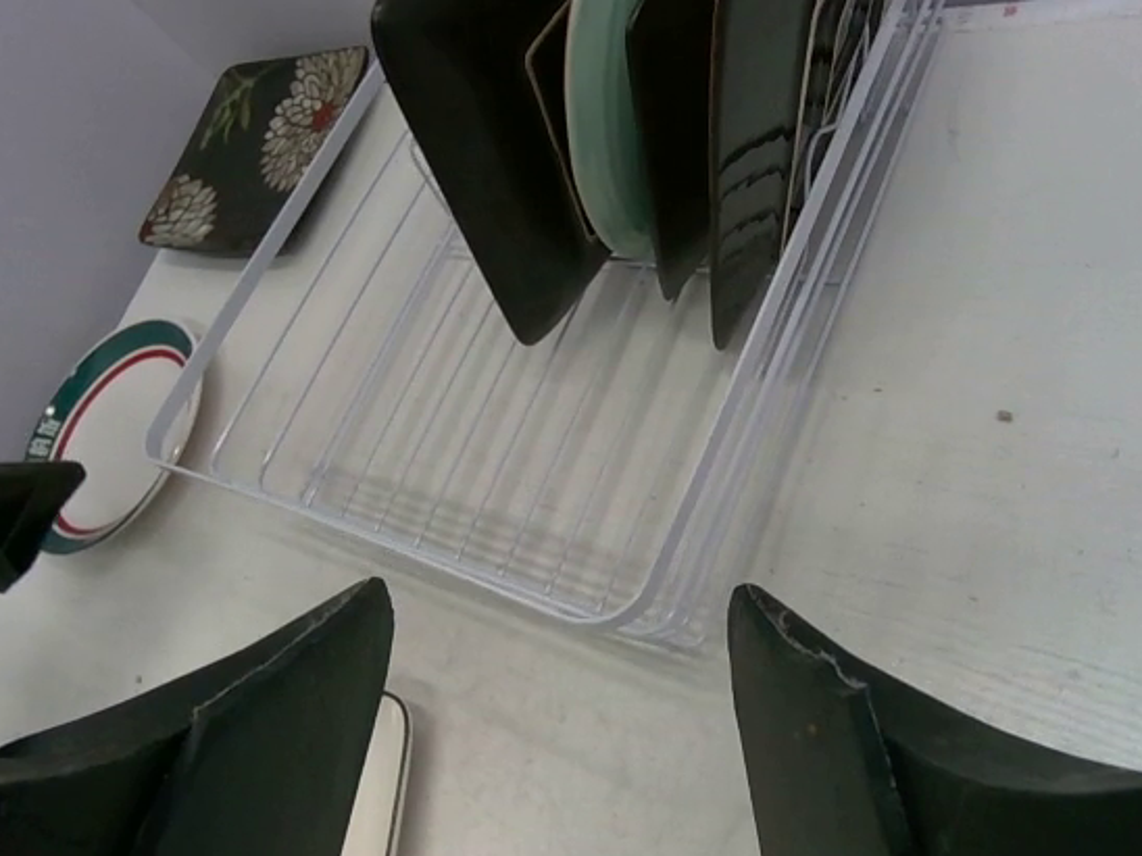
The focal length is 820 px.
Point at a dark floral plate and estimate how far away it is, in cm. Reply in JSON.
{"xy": [265, 123], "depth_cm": 70.0}
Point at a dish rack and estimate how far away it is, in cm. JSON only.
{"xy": [584, 473], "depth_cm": 43.4}
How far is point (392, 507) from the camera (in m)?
0.487
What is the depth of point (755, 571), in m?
0.373
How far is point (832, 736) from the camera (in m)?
0.092
